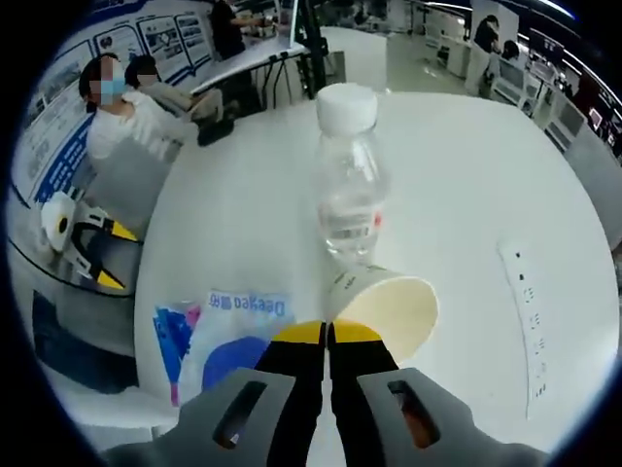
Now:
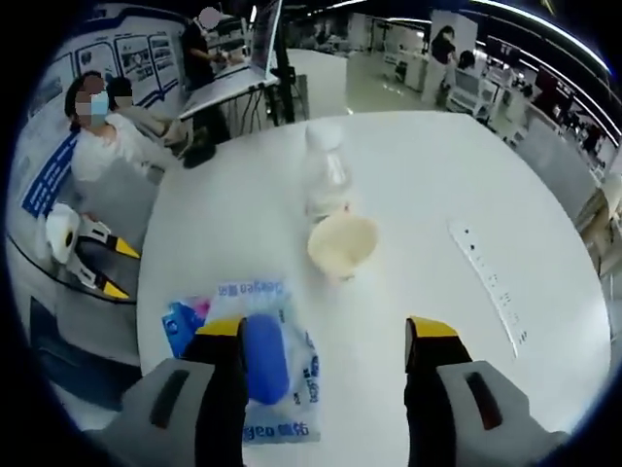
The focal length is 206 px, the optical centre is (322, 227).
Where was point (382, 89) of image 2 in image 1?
[423, 73]
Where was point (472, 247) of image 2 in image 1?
[521, 277]
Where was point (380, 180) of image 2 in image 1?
[424, 175]
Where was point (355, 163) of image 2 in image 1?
[394, 151]
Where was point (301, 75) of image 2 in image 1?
[338, 51]
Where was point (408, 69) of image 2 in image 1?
[451, 54]
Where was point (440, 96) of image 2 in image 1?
[483, 86]
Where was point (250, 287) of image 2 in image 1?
[245, 302]
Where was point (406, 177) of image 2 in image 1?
[455, 175]
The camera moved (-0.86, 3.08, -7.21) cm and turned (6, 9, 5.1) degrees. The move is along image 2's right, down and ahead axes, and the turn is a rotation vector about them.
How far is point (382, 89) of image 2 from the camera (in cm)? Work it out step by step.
Match in image 1: (423, 73)
Lens distortion: too large to triangulate
Estimated depth ≈ 301.5 cm
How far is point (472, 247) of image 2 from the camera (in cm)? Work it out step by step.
Match in image 1: (521, 277)
Lens distortion: too large to triangulate
Estimated depth ≈ 28.4 cm
